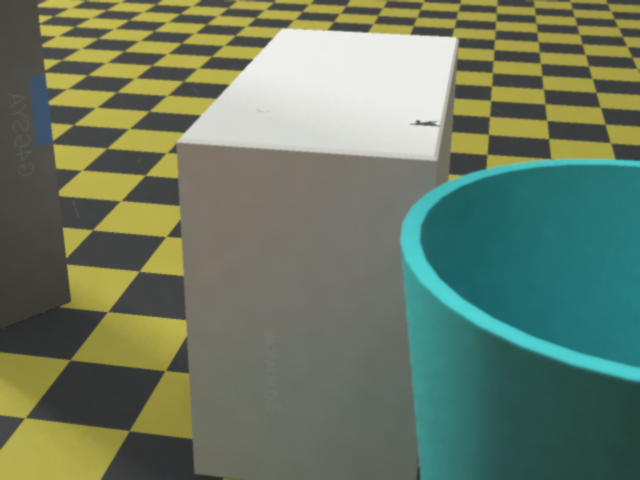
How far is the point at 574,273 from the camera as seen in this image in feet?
0.615

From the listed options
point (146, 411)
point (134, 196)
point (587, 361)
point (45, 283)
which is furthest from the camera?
point (134, 196)

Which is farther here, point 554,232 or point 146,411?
point 146,411

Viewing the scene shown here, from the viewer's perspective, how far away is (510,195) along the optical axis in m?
0.179

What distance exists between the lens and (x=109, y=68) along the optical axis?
1.963 ft

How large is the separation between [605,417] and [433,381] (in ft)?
0.098

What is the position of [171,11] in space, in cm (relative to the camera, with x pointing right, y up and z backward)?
(-11.8, 18.1, -75.5)

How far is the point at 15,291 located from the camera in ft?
1.007

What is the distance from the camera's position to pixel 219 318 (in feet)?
0.730

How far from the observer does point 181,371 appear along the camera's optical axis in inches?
11.32

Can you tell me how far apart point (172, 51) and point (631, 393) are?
1.839 feet

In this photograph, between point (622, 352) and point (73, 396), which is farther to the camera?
point (73, 396)

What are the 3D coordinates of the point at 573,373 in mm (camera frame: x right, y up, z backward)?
(31, -17, -118)

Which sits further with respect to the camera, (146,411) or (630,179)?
(146,411)

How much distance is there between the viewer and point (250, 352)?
225mm

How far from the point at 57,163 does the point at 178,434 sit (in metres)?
0.223

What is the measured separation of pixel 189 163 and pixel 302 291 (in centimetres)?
3.8

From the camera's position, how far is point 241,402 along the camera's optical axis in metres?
0.231

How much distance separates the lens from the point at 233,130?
0.211m

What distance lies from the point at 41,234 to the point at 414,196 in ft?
0.502

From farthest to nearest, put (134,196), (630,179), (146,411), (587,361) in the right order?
(134,196) → (146,411) → (630,179) → (587,361)

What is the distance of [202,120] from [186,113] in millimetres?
307

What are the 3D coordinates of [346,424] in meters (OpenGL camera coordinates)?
(0.006, -0.044, -0.229)
